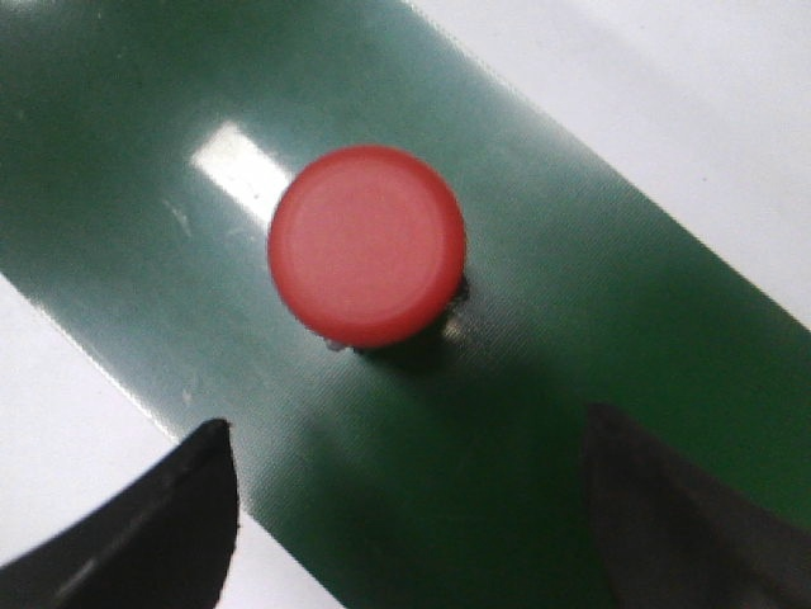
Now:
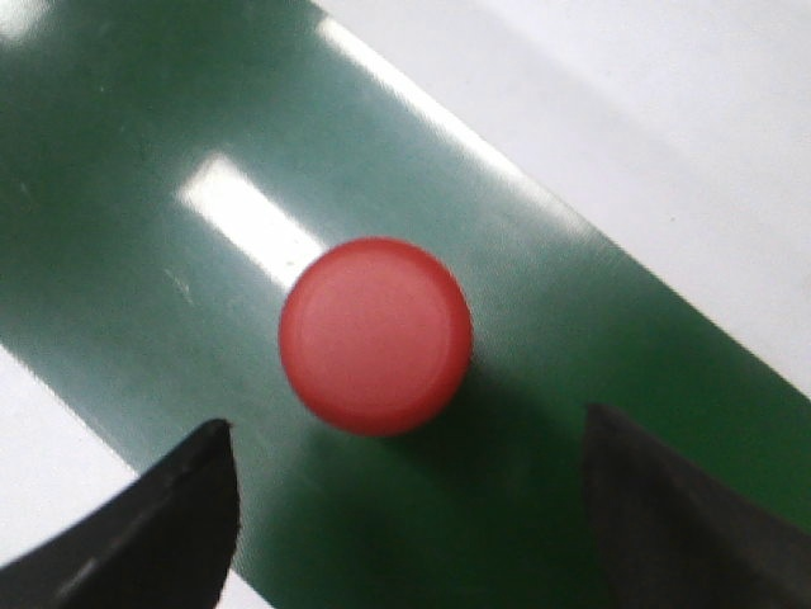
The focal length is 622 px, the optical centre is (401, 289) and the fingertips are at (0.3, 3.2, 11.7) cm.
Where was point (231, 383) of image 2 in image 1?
[228, 313]
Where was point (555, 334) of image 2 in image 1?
[557, 269]
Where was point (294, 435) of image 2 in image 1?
[291, 365]
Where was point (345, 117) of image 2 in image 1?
[348, 44]
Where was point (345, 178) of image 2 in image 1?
[346, 107]
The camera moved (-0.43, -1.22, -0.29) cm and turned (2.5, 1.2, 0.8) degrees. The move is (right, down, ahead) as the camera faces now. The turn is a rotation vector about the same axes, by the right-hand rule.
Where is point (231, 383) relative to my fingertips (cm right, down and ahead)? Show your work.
Same point in image 1: (228, 313)
Lens distortion: small
With the camera's turn undone = (228, 313) rotated by (-2.5, -1.2, -0.8) degrees = (214, 343)
Parallax in y = 343 − 383 = -40 px
Pixels from centre = 343 − 289 = 54 px
Depth = (focal length × move down − pixels from centre × move ahead) / parallax = (622 × (-1.22) − 54 × (-0.29)) / (-40) = (-758.84 − (-15.66)) / (-40) = -743.18 / (-40) = 18.6 cm
Right of the camera = (x − centre x) × depth / focal length = (231 − 401) × 18.6 / 622 = -5.1 cm
Down from the camera = (y − centre y) × depth / focal length = (383 − 289) × 18.6 / 622 = 2.8 cm
Offset = (right, down, depth) − fingertips = (-5.1, 2.8, 18.6) − (0.3, 3.2, 11.7) = (-5.4, -0.4, 6.9) cm
Between the fingers? no
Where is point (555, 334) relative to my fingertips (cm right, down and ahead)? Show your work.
Same point in image 1: (557, 269)
Lens distortion: small
With the camera's turn undone = (557, 269) rotated by (-2.5, -1.2, -0.8) degrees = (543, 294)
Parallax in y = 294 − 334 = -40 px
Pixels from centre = 294 − 289 = 5 px
Depth = (focal length × move down − pixels from centre × move ahead) / parallax = (622 × (-1.22) − 5 × (-0.29)) / (-40) = (-758.84 − (-1.45)) / (-40) = -757.39 / (-40) = 18.9 cm
Right of the camera = (x − centre x) × depth / focal length = (555 − 401) × 18.9 / 622 = 4.7 cm
Down from the camera = (y − centre y) × depth / focal length = (334 − 289) × 18.9 / 622 = 1.4 cm
Offset = (right, down, depth) − fingertips = (4.7, 1.4, 18.9) − (0.3, 3.2, 11.7) = (4.4, -1.8, 7.2) cm
Between the fingers? no
